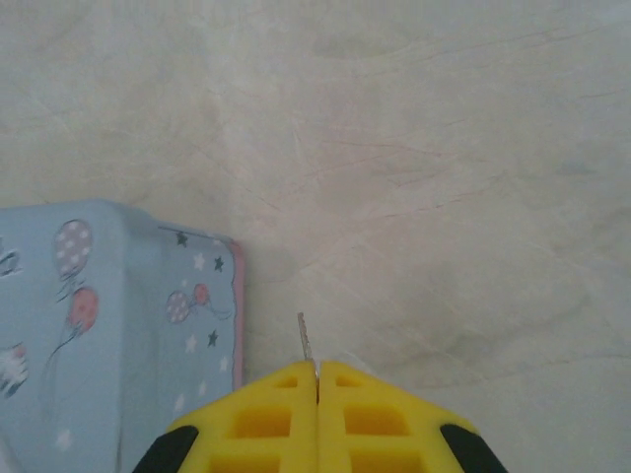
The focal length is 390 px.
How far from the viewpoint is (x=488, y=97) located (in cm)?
17.2

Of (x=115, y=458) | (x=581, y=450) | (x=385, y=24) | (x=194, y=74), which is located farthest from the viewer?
(x=194, y=74)

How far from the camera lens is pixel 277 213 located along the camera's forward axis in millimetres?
193

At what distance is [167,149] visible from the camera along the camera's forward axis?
0.215m

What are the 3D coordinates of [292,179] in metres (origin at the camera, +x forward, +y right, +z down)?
(0.193, -0.009, -0.029)

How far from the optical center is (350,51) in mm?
193

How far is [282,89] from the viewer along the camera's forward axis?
200mm

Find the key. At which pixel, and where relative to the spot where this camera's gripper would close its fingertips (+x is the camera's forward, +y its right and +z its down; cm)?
(304, 337), offset (8.6, -0.5, 1.1)

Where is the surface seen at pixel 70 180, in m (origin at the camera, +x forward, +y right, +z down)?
(0.231, -0.144, -0.034)

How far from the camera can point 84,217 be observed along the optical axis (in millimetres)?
118

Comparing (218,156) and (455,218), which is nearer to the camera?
(455,218)

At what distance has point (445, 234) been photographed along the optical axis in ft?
0.559

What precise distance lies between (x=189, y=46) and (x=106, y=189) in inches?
3.73

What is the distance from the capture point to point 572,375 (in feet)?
0.495

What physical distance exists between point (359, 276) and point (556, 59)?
128mm

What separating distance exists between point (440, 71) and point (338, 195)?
0.075m

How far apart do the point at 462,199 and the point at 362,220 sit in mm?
45

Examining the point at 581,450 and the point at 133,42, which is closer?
the point at 581,450
